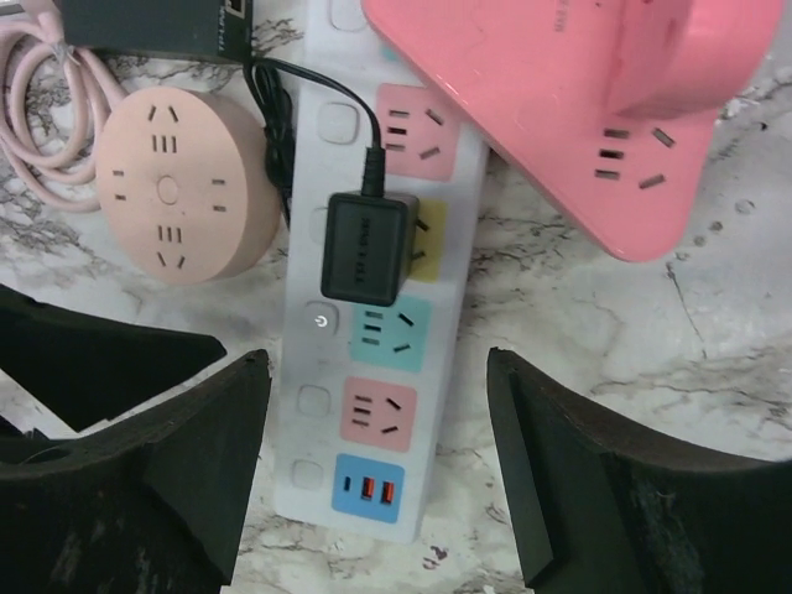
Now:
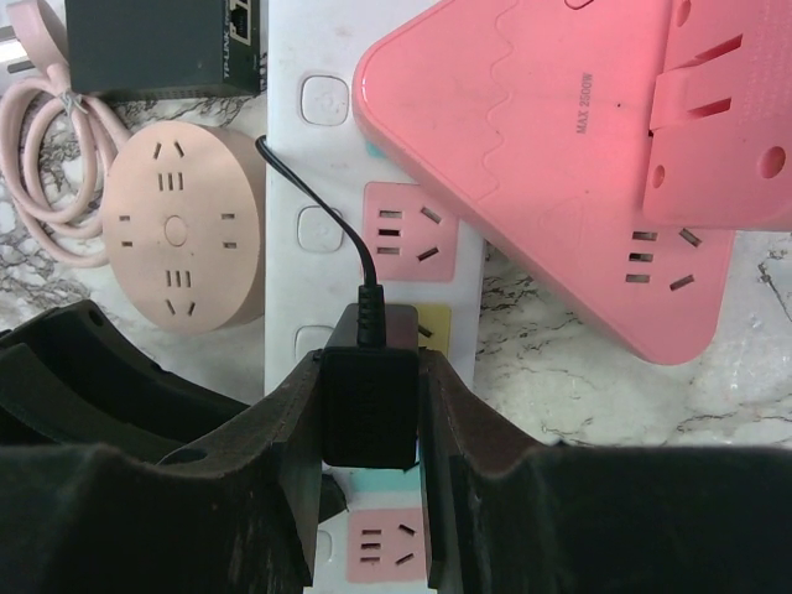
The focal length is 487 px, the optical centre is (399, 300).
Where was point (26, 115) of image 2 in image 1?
[12, 55]
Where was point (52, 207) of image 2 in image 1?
[40, 151]
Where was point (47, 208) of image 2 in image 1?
[35, 152]
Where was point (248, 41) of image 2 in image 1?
[242, 14]
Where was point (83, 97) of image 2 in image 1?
[75, 48]
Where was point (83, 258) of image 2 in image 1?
[72, 203]
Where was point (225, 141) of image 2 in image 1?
[215, 108]
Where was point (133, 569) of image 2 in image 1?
on the gripper
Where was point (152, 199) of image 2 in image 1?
[146, 159]
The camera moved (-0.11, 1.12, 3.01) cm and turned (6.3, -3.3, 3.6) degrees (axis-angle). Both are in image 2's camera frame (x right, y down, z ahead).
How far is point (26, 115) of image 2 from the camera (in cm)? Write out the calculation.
In image 1: (12, 55)
Lens distortion: small
With the camera's turn undone = (12, 55) rotated by (-6.3, 3.3, -3.6) degrees = (59, 149)
Parallax in y = 149 − 115 = 34 px
Pixels from centre = 149 − 300 = -151 px
Depth = (focal length × move down − pixels from centre × move ahead) ÷ parallax = (487 × 1.12 − (-151) × 3.01) ÷ 34 = (545.44 − (-454.51)) ÷ 34 = 999.95 ÷ 34 = 29.4 cm
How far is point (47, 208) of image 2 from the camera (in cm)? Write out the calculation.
In image 1: (35, 152)
Lens distortion: small
With the camera's turn undone = (35, 152) rotated by (-6.3, 3.3, -3.6) degrees = (78, 234)
Parallax in x = 78 − 47 = 31 px
Pixels from centre = 78 − 399 = -321 px
Depth = (focal length × move right − pixels from centre × move ahead) ÷ parallax = (487 × (-0.11) − (-321) × 3.01) ÷ 31 = (-53.57 − (-966.21)) ÷ 31 = 912.64 ÷ 31 = 29.4 cm
